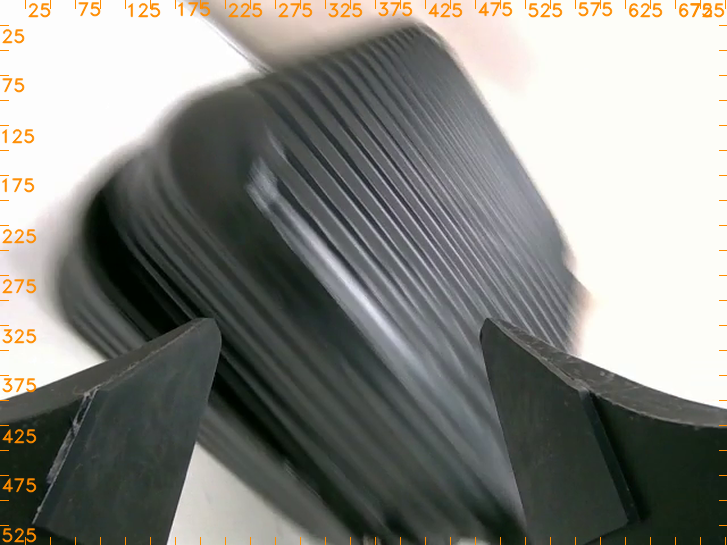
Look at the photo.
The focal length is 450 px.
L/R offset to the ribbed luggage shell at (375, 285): 0.4 inches to the right.
